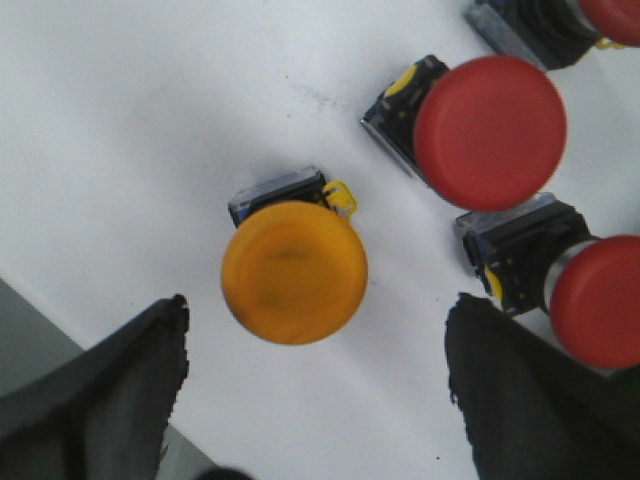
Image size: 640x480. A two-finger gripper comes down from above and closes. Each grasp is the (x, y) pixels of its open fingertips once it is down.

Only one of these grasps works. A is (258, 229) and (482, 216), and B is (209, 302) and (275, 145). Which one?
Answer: B

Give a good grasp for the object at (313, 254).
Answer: [[193, 262], [388, 233]]

